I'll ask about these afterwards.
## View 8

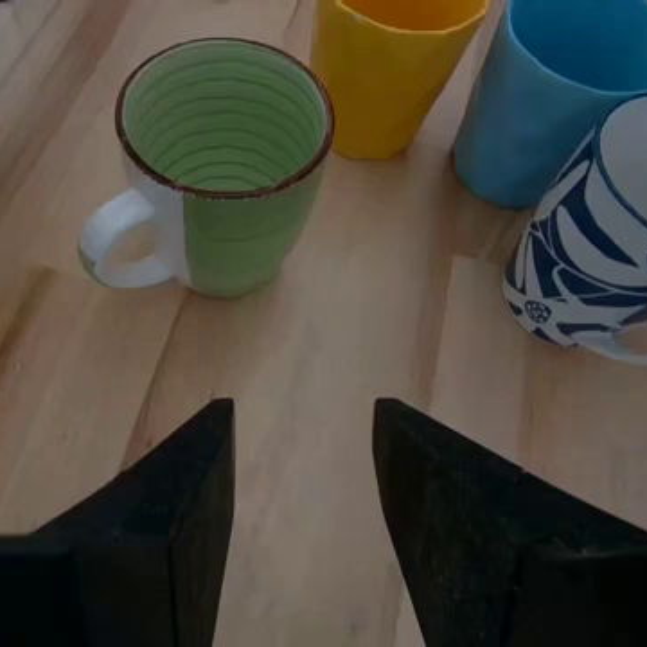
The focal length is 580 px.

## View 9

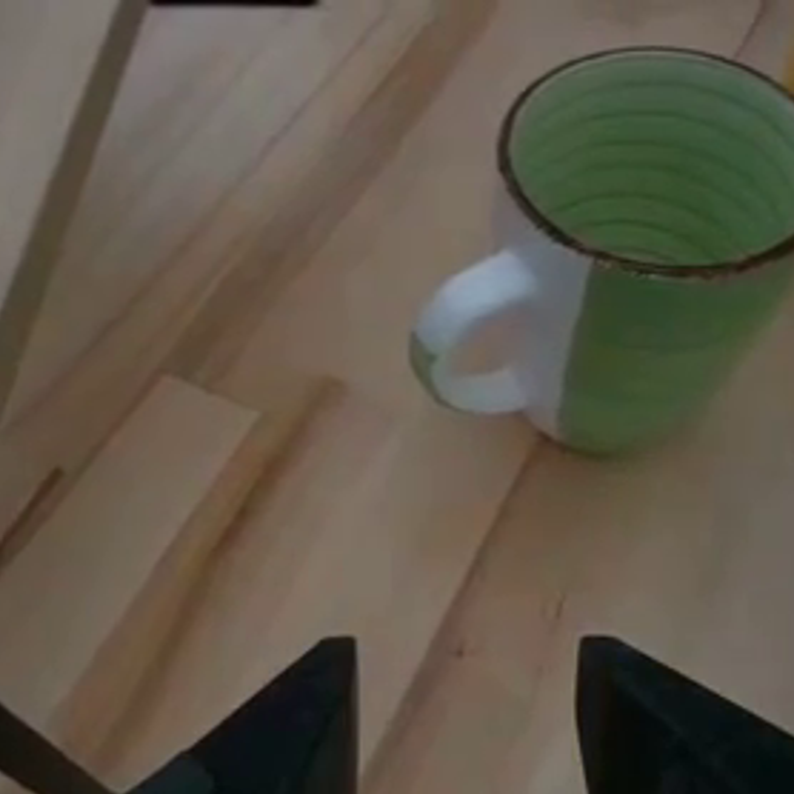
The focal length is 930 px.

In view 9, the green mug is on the right.
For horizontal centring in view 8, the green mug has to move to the right.
